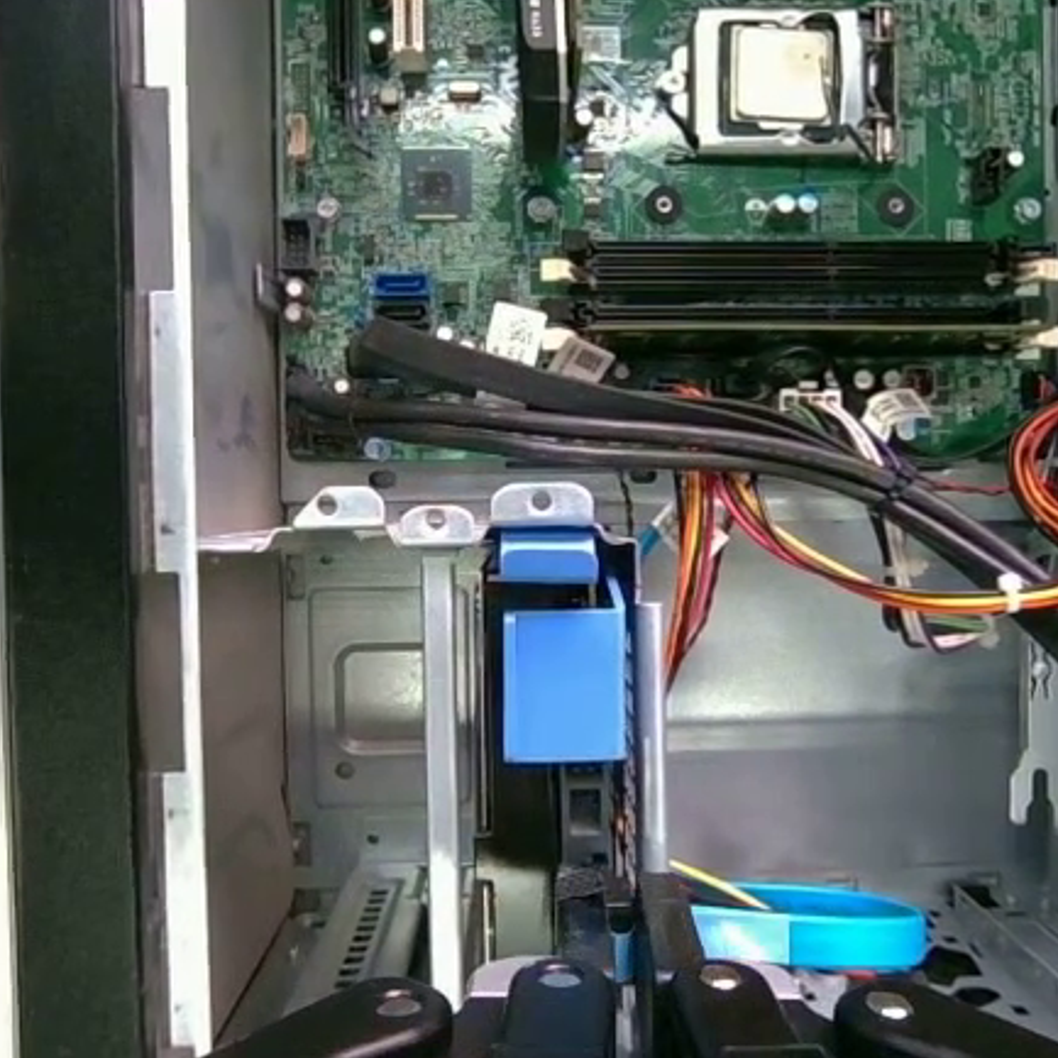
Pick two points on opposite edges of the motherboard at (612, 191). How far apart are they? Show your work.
True size ≈ 24.6 cm
Edge pixels: (279, 191), (1044, 191)
Size in the image = 1044 - 279 = 765 px
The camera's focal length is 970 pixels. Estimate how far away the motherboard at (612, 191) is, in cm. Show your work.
Distance from the camera = focal length × true size / size in the image = 970 × 24.6 / 765 = 31.2 cm
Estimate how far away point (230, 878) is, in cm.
24.2
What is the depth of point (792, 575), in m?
0.33
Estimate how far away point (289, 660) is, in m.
0.32
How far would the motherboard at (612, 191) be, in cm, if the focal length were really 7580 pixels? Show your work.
Distance from the camera = focal length × true size / size in the image = 7580 × 24.6 / 765 = 243.7 cm
